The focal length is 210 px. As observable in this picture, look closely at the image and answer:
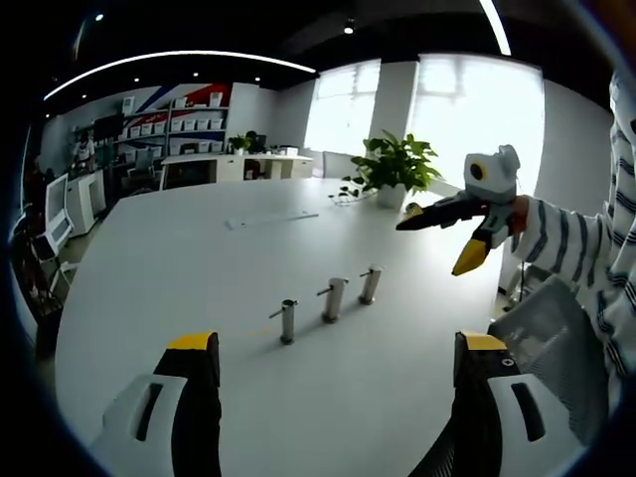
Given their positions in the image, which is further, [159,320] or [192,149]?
[192,149]

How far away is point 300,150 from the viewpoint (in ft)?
13.568

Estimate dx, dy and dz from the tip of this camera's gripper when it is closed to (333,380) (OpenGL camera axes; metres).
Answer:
(-0.002, -0.093, -0.082)

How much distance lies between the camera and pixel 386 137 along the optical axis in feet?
8.390

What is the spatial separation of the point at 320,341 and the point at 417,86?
3.107 m

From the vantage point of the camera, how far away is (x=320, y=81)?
338.1 centimetres

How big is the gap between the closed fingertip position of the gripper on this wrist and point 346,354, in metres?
0.142

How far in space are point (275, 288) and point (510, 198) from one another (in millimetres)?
370

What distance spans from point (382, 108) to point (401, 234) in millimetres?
2662

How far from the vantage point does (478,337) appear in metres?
0.082

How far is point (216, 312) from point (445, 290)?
16.67 inches

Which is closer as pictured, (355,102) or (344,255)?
(344,255)

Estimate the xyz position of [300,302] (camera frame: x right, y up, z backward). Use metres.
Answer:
(-0.048, -0.089, -0.307)

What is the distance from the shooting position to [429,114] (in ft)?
6.922

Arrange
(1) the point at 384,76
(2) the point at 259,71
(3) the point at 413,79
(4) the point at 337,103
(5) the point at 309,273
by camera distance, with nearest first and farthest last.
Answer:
(5) the point at 309,273 → (3) the point at 413,79 → (1) the point at 384,76 → (4) the point at 337,103 → (2) the point at 259,71

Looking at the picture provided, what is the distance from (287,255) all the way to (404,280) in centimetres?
24.4

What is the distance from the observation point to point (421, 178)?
0.861 m

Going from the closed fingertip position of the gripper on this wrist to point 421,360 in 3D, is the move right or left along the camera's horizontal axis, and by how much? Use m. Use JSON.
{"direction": "right", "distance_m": 0.116}

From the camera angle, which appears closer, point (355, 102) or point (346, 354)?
point (346, 354)

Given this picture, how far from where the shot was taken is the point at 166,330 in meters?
0.195

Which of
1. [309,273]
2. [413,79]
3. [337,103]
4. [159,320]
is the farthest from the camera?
[337,103]

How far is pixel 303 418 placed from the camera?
0.491ft

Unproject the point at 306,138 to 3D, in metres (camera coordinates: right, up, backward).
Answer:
(-0.529, 2.170, -3.956)

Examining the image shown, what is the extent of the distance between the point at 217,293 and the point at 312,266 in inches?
7.29

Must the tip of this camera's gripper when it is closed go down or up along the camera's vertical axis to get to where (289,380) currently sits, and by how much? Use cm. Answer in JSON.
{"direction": "down", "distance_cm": 8.9}

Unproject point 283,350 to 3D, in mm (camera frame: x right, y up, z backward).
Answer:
(-58, -128, -225)

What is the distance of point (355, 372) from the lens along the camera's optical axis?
21.1cm
